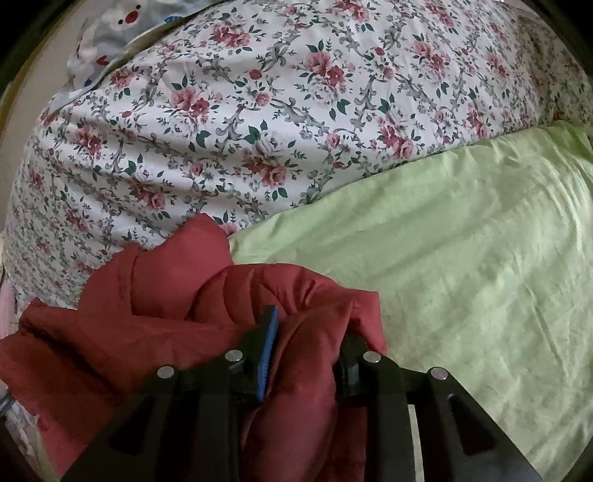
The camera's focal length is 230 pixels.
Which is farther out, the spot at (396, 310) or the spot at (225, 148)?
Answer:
The spot at (225, 148).
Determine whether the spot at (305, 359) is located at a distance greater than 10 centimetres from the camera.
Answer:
No.
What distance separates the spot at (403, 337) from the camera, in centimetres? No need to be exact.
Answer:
~13 centimetres.
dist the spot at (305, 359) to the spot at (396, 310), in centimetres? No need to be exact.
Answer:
~9 centimetres.
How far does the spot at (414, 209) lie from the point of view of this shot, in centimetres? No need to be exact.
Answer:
~19 centimetres.
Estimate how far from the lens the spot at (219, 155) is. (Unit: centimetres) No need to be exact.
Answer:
~20 centimetres.
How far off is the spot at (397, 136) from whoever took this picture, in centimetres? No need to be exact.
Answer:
~21 centimetres.
